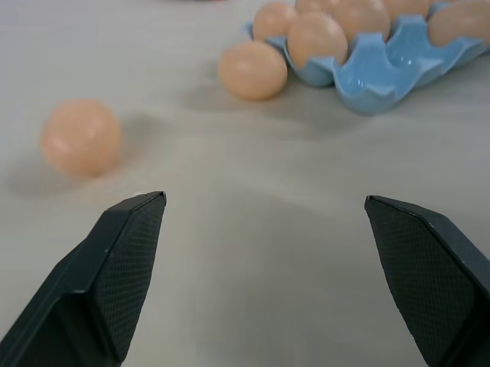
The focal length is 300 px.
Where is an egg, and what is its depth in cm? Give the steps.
Position in the image: (253, 68)
Endpoints: (218, 71), (287, 71)
Size in the image = 287 - 218 = 69 px
Real size ≈ 5.2 cm
Distance from the camera = focal length · real size / size in the image = 300 · 5.2 / 69 = 22.6 cm
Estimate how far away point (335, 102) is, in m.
0.217
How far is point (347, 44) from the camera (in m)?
0.231
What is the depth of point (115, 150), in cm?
18.5
